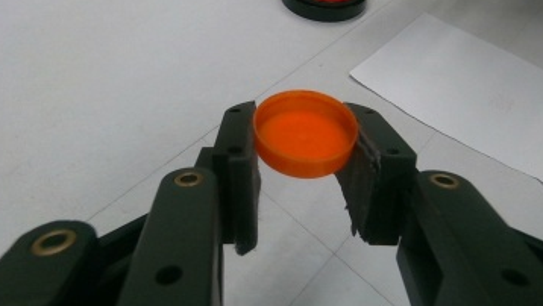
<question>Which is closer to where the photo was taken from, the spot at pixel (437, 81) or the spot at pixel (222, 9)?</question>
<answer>the spot at pixel (437, 81)</answer>
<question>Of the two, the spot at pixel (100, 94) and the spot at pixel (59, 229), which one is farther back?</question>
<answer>the spot at pixel (100, 94)</answer>
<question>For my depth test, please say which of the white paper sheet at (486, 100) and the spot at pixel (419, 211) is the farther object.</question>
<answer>the white paper sheet at (486, 100)</answer>
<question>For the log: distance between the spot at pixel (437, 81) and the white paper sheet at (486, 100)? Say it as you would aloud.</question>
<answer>thirty-two millimetres</answer>
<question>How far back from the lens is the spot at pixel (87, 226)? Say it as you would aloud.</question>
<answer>sixty-two millimetres</answer>
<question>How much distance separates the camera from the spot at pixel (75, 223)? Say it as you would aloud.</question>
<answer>sixty-three millimetres</answer>
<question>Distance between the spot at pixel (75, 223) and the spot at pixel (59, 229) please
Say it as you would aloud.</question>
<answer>three millimetres</answer>
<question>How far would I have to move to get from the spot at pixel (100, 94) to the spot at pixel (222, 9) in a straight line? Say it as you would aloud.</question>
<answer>one hundred eleven millimetres</answer>
